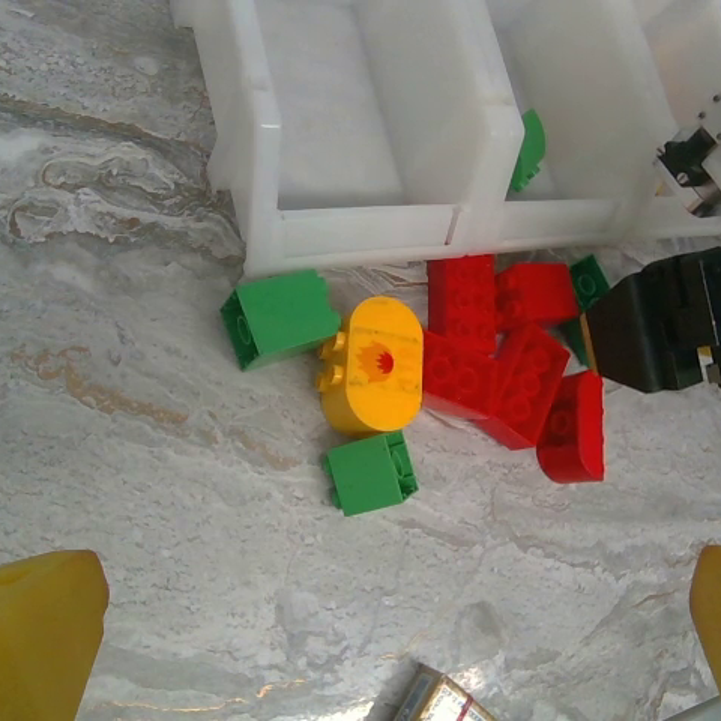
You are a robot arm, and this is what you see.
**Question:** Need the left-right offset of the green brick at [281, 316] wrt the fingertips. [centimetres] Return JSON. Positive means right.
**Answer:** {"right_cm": -4.8}

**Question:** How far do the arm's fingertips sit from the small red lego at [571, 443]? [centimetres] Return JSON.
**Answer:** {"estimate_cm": 24.4}

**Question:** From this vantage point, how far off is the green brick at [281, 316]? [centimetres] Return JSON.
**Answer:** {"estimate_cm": 25.1}

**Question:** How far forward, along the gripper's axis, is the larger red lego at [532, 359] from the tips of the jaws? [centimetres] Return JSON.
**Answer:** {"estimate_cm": 22.4}

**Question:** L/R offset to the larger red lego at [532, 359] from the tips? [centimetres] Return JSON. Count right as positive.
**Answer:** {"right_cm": 7.6}

